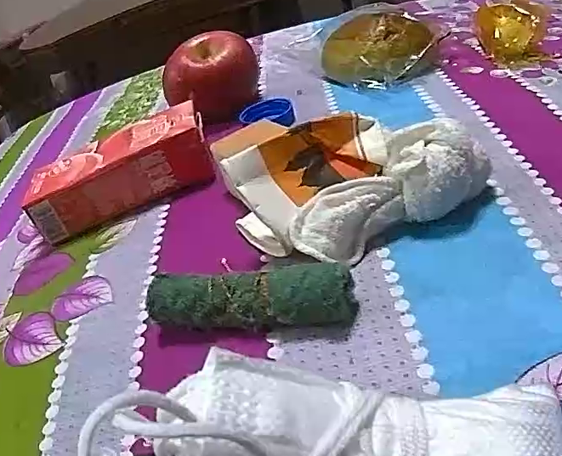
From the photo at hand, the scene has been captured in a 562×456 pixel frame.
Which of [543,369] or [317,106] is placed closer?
[543,369]

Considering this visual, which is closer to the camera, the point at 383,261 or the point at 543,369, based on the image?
the point at 543,369

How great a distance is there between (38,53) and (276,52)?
0.95 m

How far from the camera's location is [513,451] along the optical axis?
0.301 feet

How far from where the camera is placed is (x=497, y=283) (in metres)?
0.21

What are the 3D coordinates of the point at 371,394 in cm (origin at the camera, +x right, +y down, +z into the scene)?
(1.8, 3.5, 10.5)

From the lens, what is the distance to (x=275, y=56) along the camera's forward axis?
1.795 ft

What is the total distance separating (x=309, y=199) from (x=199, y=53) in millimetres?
220

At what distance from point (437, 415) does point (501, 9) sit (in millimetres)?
399

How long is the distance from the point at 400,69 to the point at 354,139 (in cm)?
16.5

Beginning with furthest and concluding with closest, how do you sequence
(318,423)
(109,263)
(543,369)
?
(109,263)
(543,369)
(318,423)

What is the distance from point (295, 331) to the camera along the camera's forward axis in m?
0.22

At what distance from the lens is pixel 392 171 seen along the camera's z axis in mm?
242

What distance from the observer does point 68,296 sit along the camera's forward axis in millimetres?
292

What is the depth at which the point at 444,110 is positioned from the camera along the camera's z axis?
1.133 feet

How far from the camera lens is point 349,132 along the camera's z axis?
0.27 meters

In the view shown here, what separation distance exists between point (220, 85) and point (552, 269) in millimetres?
289

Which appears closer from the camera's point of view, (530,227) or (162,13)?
(530,227)

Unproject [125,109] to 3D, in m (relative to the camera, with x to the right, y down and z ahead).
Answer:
(-0.172, -0.128, 0.543)

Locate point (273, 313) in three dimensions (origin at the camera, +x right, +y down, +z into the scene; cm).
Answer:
(-0.3, 3.5, 21.2)

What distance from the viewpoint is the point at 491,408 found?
102mm

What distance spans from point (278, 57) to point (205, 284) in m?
0.38

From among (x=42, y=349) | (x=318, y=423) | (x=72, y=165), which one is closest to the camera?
(x=318, y=423)
